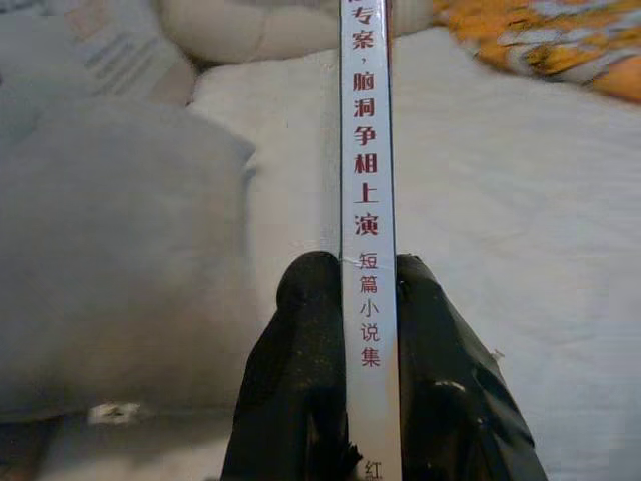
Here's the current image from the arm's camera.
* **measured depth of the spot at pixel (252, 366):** 2.6 inches.
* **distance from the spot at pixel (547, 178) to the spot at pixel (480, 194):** 4.0 inches.
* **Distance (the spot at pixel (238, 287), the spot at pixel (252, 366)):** 10.0 inches.
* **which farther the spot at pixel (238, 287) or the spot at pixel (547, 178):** The spot at pixel (547, 178).
